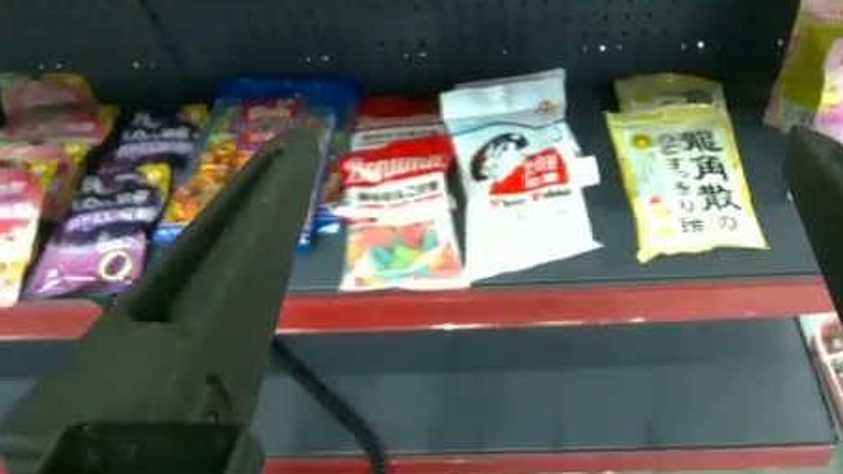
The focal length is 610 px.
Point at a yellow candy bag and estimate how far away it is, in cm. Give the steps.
Position in the image: (674, 140)
Endpoints: (627, 194), (741, 169)
Apparent size = sqrt((741 - 627)**2 + (194 - 169)**2) = 117 px
True size ~ 13.1 cm
Distance = focal length * true size / apparent size = 610 * 13.1 / 117 = 68.3 cm
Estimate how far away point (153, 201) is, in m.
0.674
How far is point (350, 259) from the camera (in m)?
0.620
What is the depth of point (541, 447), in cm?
88.4
